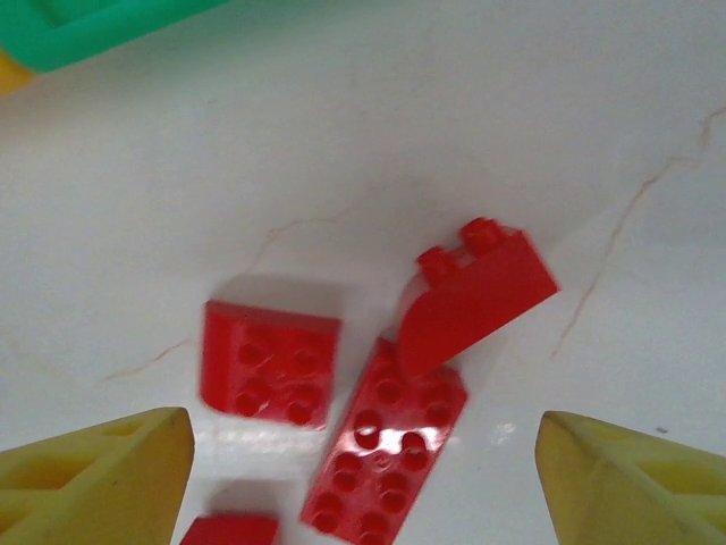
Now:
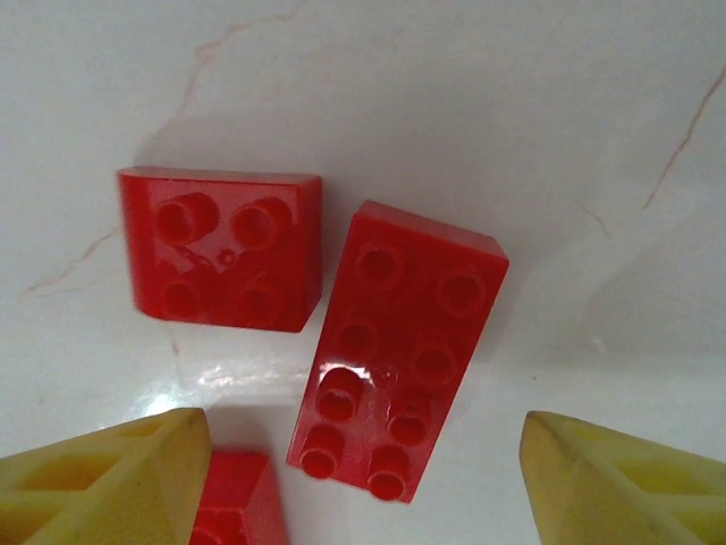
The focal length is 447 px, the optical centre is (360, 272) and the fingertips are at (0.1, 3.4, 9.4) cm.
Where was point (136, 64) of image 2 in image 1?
[224, 235]
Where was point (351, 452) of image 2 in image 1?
[348, 516]
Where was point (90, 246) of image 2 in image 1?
[164, 351]
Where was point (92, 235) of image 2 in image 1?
[168, 343]
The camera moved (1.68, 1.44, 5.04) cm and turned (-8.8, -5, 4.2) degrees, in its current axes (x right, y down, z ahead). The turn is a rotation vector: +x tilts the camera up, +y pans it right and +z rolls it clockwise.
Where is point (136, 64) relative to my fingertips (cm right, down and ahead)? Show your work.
Match in image 1: (224, 235)
Lens distortion: small
With the camera's turn undone = (224, 235) rotated by (8.8, 5, -4.2) degrees = (258, 175)
Disparity in x = 258 - 136 = 122 px
Pixels from centre = 258 - 360 = -102 px
Depth = (focal length * move right - pixels from centre * move ahead) / disparity = (447 * 1.68 - (-102) * 5.04) / 122 = (750.96 - (-514.08)) / 122 = 1265.04 / 122 = 10.4 cm
Right of the camera = (x - centre x) * depth / focal length = (136 - 360) * 10.4 / 447 = -5.2 cm
Down from the camera = (y - centre y) * depth / focal length = (64 - 272) * 10.4 / 447 = -4.8 cm
Offset = (right, down, depth) - fingertips = (-5.2, -4.8, 10.4) - (0.1, 3.4, 9.4) = (-5.3, -8.2, 1.0) cm
Between the fingers? no
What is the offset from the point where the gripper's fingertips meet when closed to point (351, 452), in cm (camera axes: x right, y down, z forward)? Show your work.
Match in image 1: (348, 516)
Lens distortion: small
With the camera's turn undone = (348, 516) rotated by (8.8, 5, -4.2) degrees = (401, 433)
Disparity in x = 401 - 351 = 50 px
Pixels from centre = 401 - 360 = 41 px
Depth = (focal length * move right - pixels from centre * move ahead) / disparity = (447 * 1.68 - 41 * 5.04) / 50 = (750.96 - 206.64) / 50 = 544.32 / 50 = 10.9 cm
Right of the camera = (x - centre x) * depth / focal length = (351 - 360) * 10.9 / 447 = -0.2 cm
Down from the camera = (y - centre y) * depth / focal length = (452 - 272) * 10.9 / 447 = 4.4 cm
Offset = (right, down, depth) - fingertips = (-0.2, 4.4, 10.9) - (0.1, 3.4, 9.4) = (-0.3, 1.0, 1.5) cm
Between the fingers? maybe
